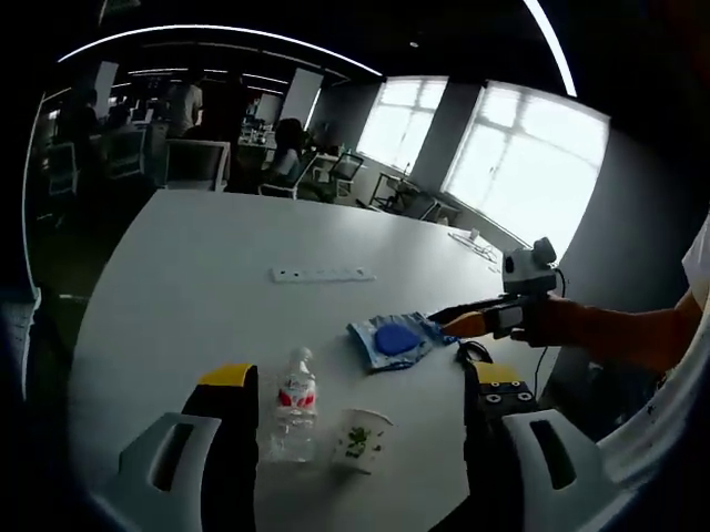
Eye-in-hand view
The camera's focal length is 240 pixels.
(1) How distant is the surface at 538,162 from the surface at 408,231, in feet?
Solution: 6.5 feet
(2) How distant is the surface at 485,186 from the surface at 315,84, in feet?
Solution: 16.0 feet
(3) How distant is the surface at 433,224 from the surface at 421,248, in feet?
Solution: 2.2 feet
